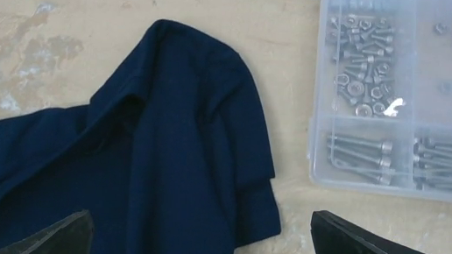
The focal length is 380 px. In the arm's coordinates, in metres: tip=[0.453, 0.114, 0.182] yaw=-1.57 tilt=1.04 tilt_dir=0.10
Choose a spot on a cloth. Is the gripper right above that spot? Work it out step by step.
Cloth: at (152, 158)
Spot straight below the gripper: (234, 232)
Error right in the image ≈ -0.061 m
Error up in the image ≈ 0.056 m
Image right, in the arm's axes = (cos(yaw), sin(yaw)) = (cos(-1.57), sin(-1.57)) = (0.001, -1.000)
Image up, in the arm's axes = (-sin(yaw), cos(yaw)) = (1.000, 0.001)
Move = error right × image right + error up × image up = -0.061 × (0.001, -1.000) + 0.056 × (1.000, 0.001) = (0.056, 0.061) m
Goal = tip + move = (0.453, 0.114) + (0.056, 0.061) = (0.509, 0.175) m
Length of the move = √(0.056² + 0.061²) = 0.083 m
Lined up (within 0.02 m)? 0.083 ≥ 0.02, so no
